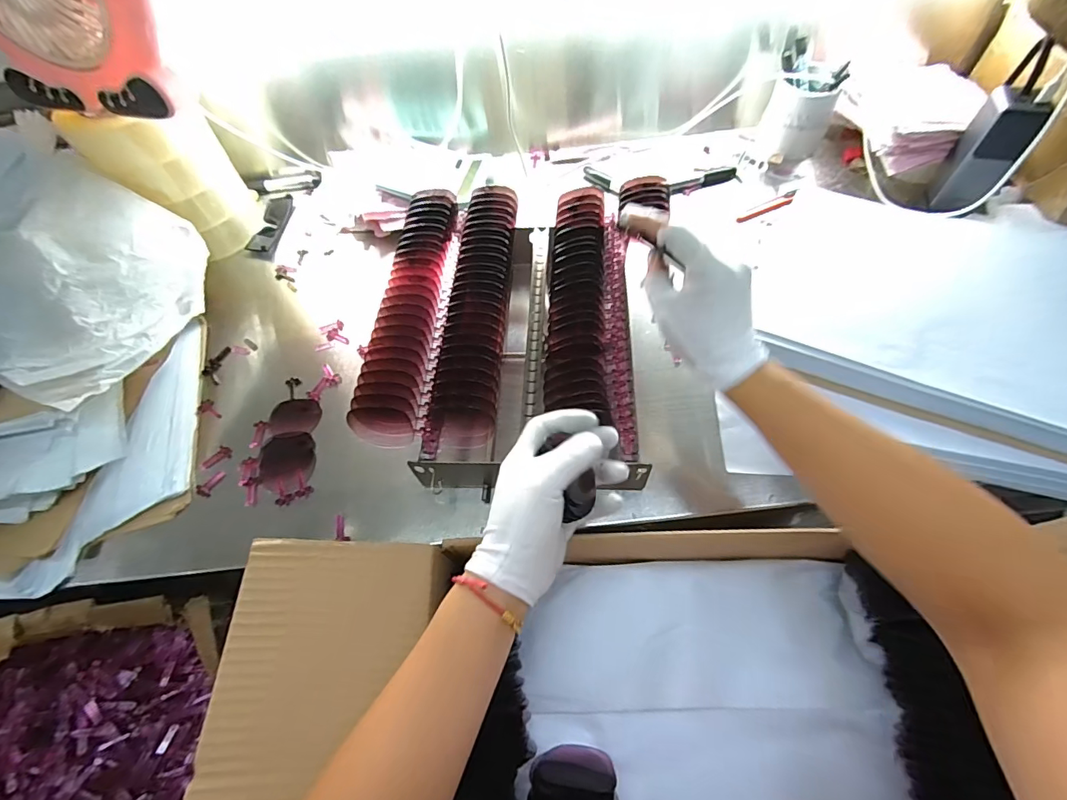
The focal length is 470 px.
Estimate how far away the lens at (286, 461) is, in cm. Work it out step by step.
Edges: (258, 458), (316, 458)
Real size ≈ 6.0 cm
Size in pixels = 316 − 258 = 58 px
Depth = focal length × real size / size in pixels = 470 × 6.0 / 58 = 48.6 cm
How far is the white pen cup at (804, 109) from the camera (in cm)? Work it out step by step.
Edges: (817, 66), (779, 164)
Real size ≈ 15.2 cm
Size in pixels = √((817 − 779)² + (164 − 66)²) = 105 px
Depth = focal length × real size / size in pixels = 470 × 15.2 / 105 = 68.0 cm
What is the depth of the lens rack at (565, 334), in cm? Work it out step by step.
Edges: (507, 188), (443, 486)
Real size ≈ 30.2 cm
Size in pixels = √((507 − 443)² + (486 − 188)²) = 305 px
Depth = focal length × real size / size in pixels = 470 × 30.2 / 305 = 46.5 cm
